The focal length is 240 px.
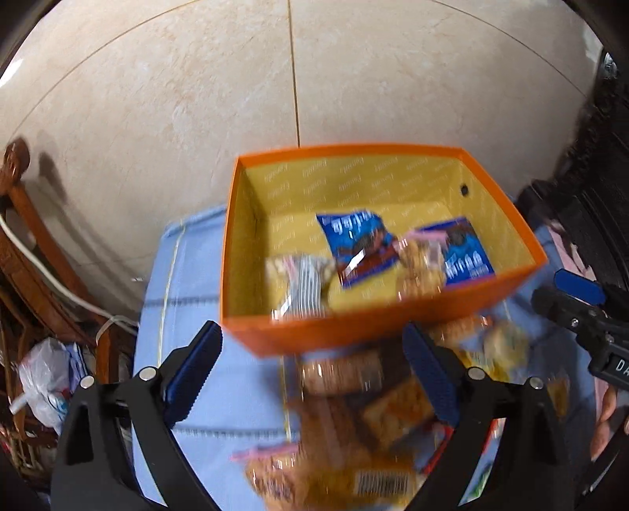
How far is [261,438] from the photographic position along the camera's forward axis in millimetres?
194

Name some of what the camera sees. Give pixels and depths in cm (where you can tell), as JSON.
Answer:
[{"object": "blue cloth", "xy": [196, 307], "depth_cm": 27.9}, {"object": "beige tiled wall", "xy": [196, 98], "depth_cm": 20.8}, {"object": "orange box", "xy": [314, 334], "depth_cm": 18.1}, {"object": "striped pack", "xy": [302, 286], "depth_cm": 24.5}, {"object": "plastic bag", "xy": [47, 385]}, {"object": "wooden chair", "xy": [47, 243]}]

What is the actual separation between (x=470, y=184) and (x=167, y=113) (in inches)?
16.70

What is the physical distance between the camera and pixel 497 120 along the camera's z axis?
24.0cm

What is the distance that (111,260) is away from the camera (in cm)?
41.7

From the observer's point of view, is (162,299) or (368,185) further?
(368,185)

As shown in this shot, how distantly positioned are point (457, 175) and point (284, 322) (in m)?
0.345

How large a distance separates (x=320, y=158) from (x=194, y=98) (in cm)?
17.5

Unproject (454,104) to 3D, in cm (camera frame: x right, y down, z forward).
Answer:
(19.1, -20.6, 23.2)

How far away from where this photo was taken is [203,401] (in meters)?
0.214

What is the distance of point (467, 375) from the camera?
2.53 inches

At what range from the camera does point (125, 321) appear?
410 millimetres

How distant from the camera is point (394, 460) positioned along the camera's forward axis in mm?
158

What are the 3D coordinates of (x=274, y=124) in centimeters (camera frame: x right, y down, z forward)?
(-4.5, -16.2, 25.5)

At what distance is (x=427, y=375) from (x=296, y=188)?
0.950 ft

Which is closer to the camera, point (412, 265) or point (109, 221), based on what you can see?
point (412, 265)

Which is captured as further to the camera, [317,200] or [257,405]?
[317,200]

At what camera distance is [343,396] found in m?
0.205
